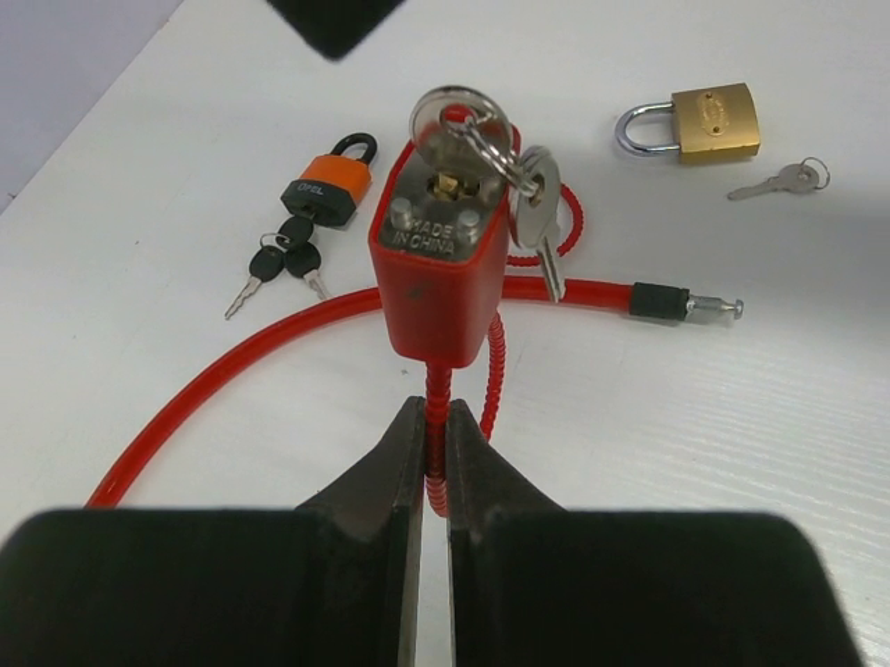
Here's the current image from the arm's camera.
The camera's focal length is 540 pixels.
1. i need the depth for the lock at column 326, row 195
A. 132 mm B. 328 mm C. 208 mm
B
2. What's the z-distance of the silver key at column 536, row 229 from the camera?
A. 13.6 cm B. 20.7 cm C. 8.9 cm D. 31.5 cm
C
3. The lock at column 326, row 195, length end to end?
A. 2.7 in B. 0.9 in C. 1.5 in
A
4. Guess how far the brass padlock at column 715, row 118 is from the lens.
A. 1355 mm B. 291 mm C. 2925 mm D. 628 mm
B
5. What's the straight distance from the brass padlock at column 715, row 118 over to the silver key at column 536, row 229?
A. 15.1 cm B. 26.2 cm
B
